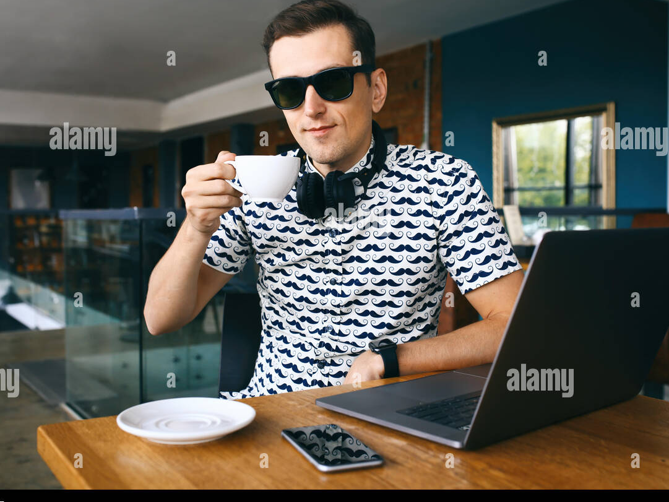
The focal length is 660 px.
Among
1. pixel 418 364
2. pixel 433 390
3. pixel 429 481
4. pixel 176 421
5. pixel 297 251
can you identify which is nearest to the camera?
pixel 429 481

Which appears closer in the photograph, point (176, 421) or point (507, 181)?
point (176, 421)

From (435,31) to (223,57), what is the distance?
8.05ft

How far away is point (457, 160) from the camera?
1.40m

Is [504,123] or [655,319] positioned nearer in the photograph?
[655,319]

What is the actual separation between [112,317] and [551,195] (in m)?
3.78

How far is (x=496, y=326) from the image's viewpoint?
3.90 feet

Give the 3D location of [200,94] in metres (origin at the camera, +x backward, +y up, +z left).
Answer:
(-9.59, 2.27, 1.93)

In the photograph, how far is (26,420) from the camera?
12.6 ft

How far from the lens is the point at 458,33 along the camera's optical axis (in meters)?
6.18

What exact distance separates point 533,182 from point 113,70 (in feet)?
17.2

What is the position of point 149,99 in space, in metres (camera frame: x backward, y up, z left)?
(-10.29, 2.35, 2.86)

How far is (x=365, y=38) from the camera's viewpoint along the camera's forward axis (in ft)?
4.44

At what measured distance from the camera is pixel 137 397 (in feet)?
10.4

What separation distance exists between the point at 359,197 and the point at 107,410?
2643 millimetres

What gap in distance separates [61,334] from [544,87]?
490 cm

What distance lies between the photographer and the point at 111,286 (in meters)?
3.40

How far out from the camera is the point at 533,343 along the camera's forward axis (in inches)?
26.5

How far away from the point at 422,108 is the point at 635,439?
607cm

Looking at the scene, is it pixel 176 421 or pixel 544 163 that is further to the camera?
pixel 544 163

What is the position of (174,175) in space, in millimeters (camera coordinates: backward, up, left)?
(-12532, 1426, 3010)

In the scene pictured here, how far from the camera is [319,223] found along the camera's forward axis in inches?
52.3

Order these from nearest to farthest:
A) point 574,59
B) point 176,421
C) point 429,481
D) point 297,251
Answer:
point 429,481 → point 176,421 → point 297,251 → point 574,59
